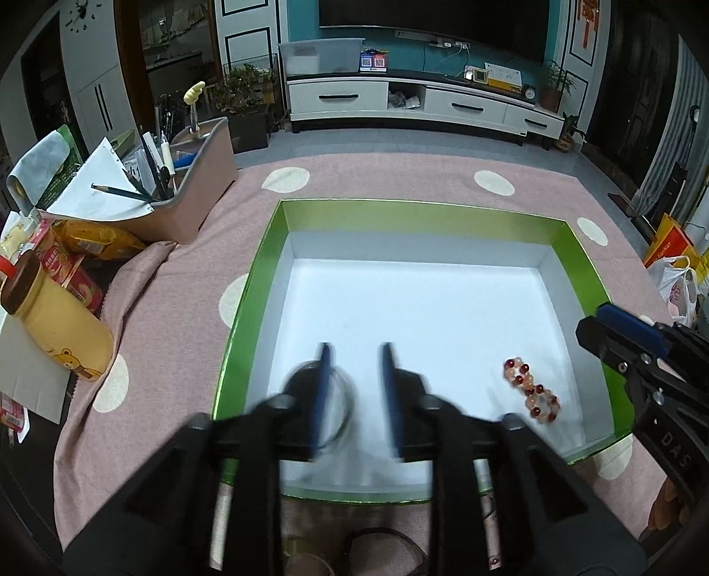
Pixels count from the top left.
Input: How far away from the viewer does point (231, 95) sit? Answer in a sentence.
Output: Point (231, 95) lies at roughly 1298 mm from the camera.
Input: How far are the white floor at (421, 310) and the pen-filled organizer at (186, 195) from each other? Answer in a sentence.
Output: The straight-line distance between the white floor at (421, 310) and the pen-filled organizer at (186, 195) is 283 mm.
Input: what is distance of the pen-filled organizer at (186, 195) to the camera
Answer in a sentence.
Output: The pen-filled organizer at (186, 195) appears at a camera distance of 262 mm.
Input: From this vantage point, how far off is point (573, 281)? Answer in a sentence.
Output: The camera is separated from point (573, 281) by 195 mm.
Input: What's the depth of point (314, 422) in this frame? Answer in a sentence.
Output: Looking through the camera, point (314, 422) is about 74 mm away.
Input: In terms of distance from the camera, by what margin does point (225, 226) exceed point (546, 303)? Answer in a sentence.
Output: The camera's distance to point (225, 226) is greater than its distance to point (546, 303) by 74 mm.
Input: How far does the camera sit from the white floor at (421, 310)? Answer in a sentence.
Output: The white floor at (421, 310) is at a depth of 229 mm.
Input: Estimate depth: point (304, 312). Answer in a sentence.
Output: The depth of point (304, 312) is 228 mm.
